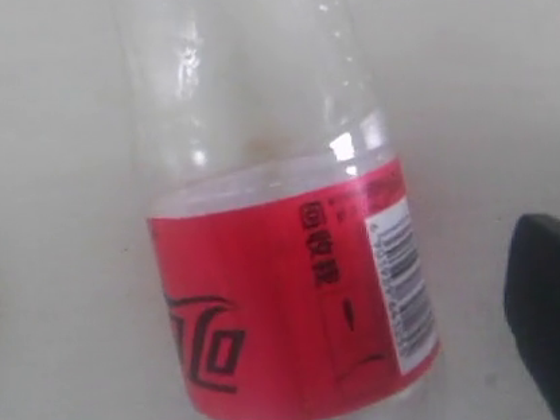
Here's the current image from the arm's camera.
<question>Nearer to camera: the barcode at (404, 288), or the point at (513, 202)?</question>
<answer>the barcode at (404, 288)</answer>
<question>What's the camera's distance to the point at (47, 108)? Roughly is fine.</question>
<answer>roughly 199 millimeters</answer>
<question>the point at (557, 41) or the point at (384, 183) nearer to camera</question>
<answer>the point at (384, 183)</answer>
